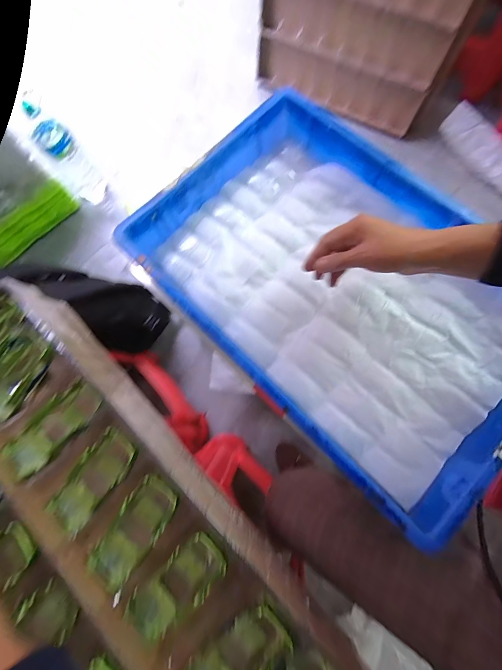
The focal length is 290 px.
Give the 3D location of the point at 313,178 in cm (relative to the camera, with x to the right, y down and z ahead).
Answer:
(10.2, -25.5, 47.0)

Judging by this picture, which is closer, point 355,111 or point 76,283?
point 76,283

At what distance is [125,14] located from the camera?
1590mm

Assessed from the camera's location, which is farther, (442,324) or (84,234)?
(84,234)

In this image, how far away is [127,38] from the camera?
1.615 meters

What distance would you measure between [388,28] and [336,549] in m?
1.390

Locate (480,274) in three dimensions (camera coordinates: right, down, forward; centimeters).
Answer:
(24.0, -6.3, 30.2)

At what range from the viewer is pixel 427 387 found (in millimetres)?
384

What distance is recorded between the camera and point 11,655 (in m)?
0.223

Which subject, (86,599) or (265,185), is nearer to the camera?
(86,599)

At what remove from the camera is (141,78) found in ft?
5.187

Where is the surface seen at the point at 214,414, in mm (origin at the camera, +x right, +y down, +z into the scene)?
(-110, 238, 869)

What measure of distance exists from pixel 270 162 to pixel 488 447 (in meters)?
0.508

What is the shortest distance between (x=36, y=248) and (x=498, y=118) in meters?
1.853

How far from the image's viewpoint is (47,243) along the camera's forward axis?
1.134 m

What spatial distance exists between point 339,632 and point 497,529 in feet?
0.740

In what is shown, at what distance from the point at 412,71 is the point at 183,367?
121.0cm

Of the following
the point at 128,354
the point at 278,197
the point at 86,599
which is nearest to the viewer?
the point at 86,599

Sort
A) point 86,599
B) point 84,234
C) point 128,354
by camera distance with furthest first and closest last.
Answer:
point 84,234, point 128,354, point 86,599

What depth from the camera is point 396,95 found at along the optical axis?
3.287 ft

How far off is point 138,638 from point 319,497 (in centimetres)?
25.6

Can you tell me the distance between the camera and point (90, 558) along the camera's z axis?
0.338 metres

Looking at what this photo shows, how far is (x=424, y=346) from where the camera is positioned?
0.396 metres
